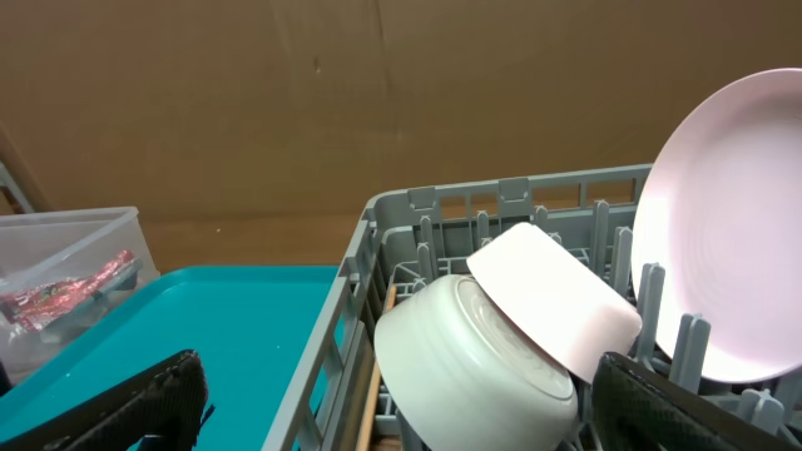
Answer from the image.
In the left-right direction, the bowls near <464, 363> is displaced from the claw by 1.2 inches to the right.
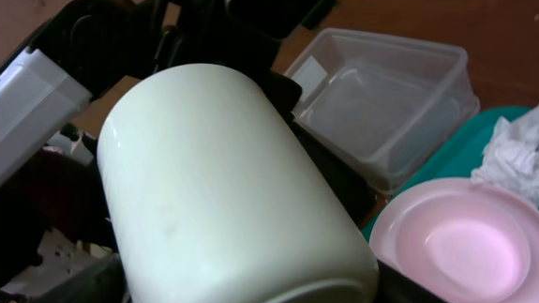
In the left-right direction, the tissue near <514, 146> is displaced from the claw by 12.4 inches to the right.
